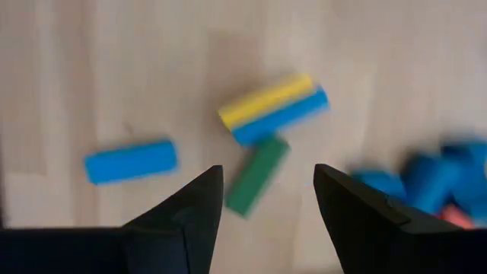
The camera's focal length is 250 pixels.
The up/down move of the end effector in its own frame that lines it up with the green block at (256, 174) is 5 cm down.
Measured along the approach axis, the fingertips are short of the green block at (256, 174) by 8 cm.
